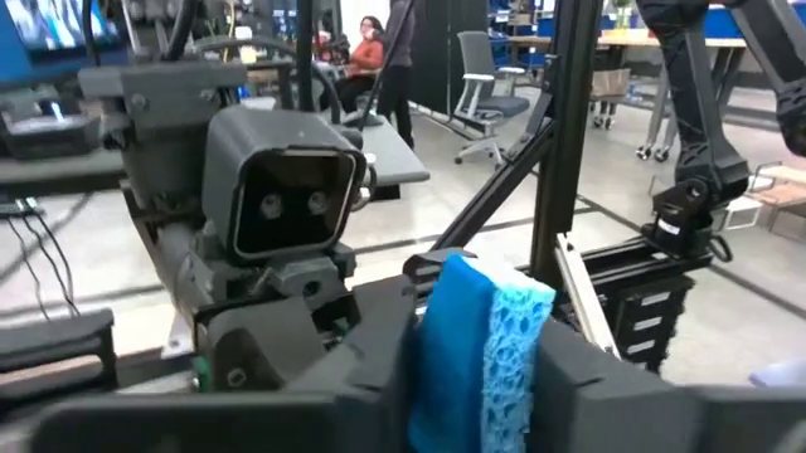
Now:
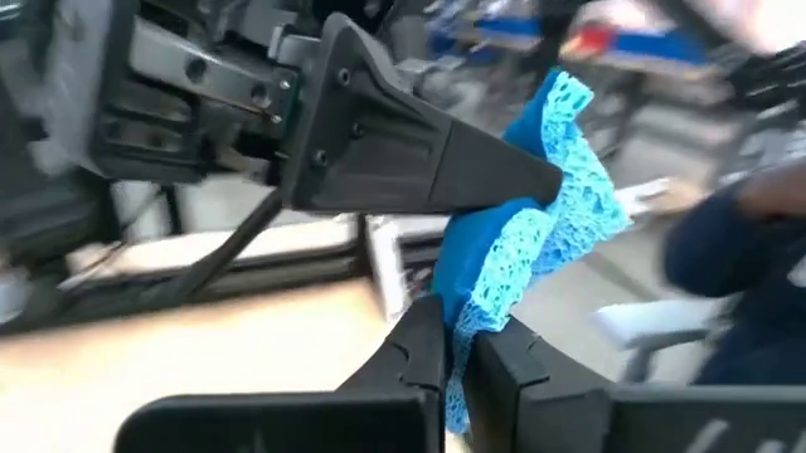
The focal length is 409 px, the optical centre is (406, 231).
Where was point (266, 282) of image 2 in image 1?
hidden
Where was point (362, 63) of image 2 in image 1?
moved
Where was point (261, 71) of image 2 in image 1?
moved
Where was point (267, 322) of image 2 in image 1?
hidden
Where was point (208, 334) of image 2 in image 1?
hidden
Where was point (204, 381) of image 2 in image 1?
hidden
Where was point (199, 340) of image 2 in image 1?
hidden
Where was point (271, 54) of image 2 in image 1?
moved
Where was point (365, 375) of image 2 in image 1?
on the gripper
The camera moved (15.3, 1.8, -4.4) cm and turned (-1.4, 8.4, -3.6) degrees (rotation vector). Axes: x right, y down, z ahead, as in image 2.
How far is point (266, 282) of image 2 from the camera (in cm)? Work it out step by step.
Same point in image 1: hidden, so can't triangulate
Estimated depth ≈ 54.3 cm
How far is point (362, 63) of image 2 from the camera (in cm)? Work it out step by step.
Same point in image 1: it moved, so can't triangulate
Estimated depth ≈ 9.8 cm
